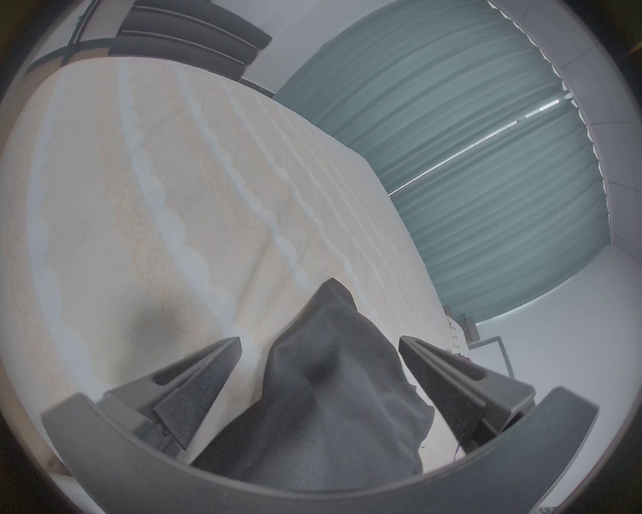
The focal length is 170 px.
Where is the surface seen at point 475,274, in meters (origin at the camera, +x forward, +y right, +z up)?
(1.325, 1.497, -0.165)

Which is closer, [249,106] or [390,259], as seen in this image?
[249,106]

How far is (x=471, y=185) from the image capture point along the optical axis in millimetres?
1089

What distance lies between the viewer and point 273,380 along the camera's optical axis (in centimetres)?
8.5

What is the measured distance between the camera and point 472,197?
44.06 inches

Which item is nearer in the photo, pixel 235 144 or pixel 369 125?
pixel 235 144

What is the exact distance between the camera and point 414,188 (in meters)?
1.32

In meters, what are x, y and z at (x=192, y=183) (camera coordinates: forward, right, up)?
(0.102, -0.093, 0.054)

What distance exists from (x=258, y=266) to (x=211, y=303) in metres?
0.04

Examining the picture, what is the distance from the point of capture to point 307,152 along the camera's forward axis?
30.8 cm

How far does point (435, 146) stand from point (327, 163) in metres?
1.38

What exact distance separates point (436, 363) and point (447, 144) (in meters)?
1.71

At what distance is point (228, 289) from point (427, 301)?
779 millimetres

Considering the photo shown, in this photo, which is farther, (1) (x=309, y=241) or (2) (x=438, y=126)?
(2) (x=438, y=126)

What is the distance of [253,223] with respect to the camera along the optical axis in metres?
0.14

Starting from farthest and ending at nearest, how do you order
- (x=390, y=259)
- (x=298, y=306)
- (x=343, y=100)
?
(x=343, y=100), (x=390, y=259), (x=298, y=306)

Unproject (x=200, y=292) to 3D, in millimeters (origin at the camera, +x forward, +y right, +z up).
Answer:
(84, -67, -19)

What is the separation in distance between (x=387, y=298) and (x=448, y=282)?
1.66m

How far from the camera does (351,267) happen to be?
237mm

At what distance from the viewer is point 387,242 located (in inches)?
18.63

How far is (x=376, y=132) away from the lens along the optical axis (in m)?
1.27

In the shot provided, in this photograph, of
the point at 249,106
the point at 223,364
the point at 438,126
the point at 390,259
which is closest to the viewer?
the point at 223,364

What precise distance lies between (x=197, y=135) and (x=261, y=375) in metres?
0.20
